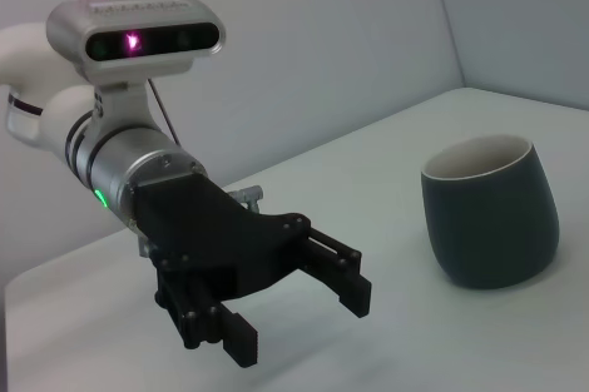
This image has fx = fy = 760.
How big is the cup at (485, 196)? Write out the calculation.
Real size: about 11.4 cm
Edge pixels: (471, 139), (508, 286)
Size in the image = sqrt((508 - 471)^2 + (286 - 139)^2) = 152 px
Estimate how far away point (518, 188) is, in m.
0.50
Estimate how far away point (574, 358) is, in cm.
43.8
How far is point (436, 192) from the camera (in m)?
0.52
